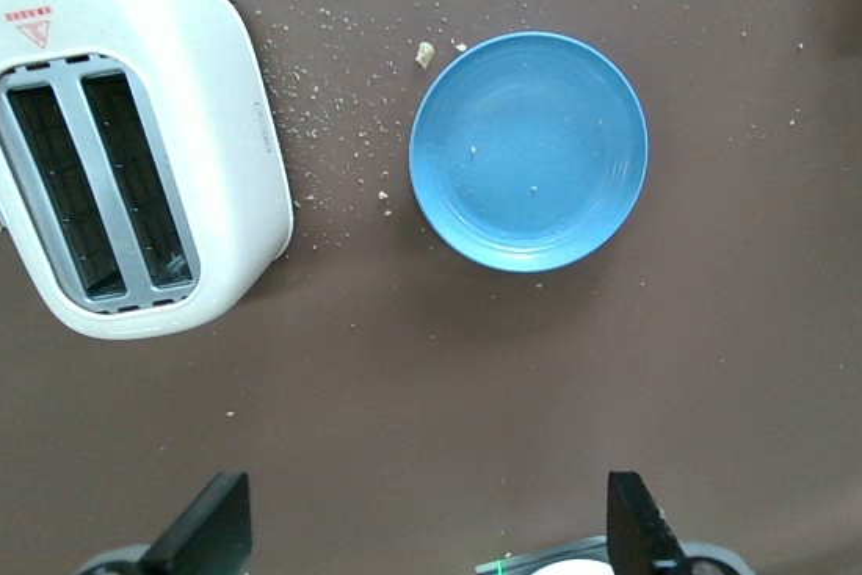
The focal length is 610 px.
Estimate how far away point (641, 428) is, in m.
0.618
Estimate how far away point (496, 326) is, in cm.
57.1
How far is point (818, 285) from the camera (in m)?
0.581
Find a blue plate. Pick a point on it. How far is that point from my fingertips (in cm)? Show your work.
Where the fingertips would meet: pixel (431, 485), depth ≈ 16.4 cm
Blue plate: pixel (528, 151), depth ≈ 51.5 cm
Forward = object depth - fingertip depth = 51.5 - 16.4 = 35.1 cm
Right of the fingertips ≈ 6.1 cm
Down from the fingertips ≈ -15.1 cm
Distance = sqrt(forward^2 + right^2 + down^2) = sqrt(35.1^2 + 6.1^2 + (-15.1)^2) = 38.7 cm
